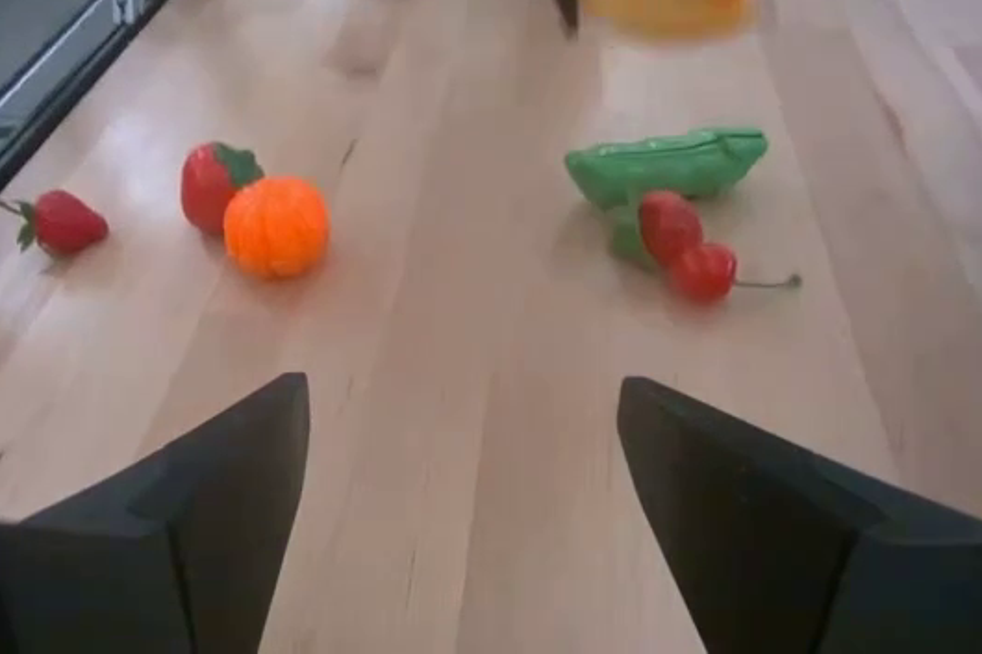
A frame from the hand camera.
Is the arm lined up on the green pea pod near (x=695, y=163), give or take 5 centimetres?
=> No
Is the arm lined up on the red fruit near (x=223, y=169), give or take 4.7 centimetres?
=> No
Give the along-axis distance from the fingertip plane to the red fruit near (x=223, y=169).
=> 220 millimetres along the approach axis.
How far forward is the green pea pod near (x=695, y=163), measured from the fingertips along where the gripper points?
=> Looks like 193 millimetres.
